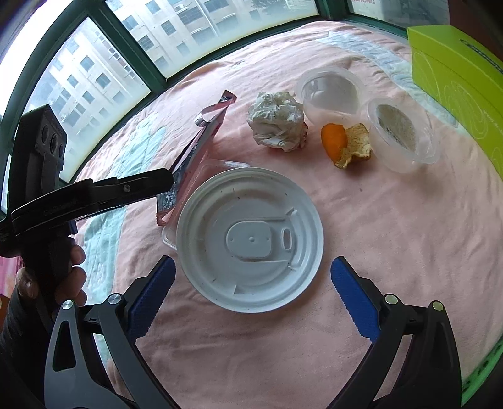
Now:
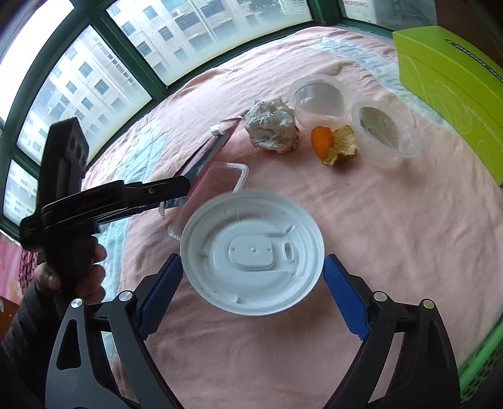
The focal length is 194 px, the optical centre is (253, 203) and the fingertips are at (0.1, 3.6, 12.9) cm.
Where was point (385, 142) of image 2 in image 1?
[403, 144]
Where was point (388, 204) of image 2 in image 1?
[404, 213]
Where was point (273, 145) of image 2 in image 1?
[279, 142]
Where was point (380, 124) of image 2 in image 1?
[397, 123]
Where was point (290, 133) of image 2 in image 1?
[298, 129]
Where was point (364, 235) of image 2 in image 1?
[378, 247]
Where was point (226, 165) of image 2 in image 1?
[225, 164]
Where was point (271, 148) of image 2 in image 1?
[276, 146]
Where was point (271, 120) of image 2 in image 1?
[278, 114]
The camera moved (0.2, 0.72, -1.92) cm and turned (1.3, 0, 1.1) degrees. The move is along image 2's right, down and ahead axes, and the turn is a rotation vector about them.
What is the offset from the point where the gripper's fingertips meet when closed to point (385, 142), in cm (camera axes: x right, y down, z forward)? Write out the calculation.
Match in image 1: (403, 144)
Lens distortion: too large to triangulate
Estimated depth ~ 13.6 cm
Right of the camera ~ 11.7 cm
Down from the camera ~ -5.3 cm
From the fingertips = (right, down, depth) - fingertips = (11.7, -5.3, 13.6) - (0.1, 3.6, 12.9) = (11.6, -8.9, 0.7) cm
Would closing now pinch that exact spot? no
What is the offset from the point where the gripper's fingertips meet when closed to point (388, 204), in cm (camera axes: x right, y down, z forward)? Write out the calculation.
Match in image 1: (404, 213)
Lens distortion: too large to triangulate
Estimated depth ~ 13.1 cm
Right of the camera ~ 11.1 cm
Down from the camera ~ 0.1 cm
From the fingertips = (right, down, depth) - fingertips = (11.1, 0.1, 13.1) - (0.1, 3.6, 12.9) = (11.0, -3.5, 0.2) cm
Would closing now pinch that exact spot? no
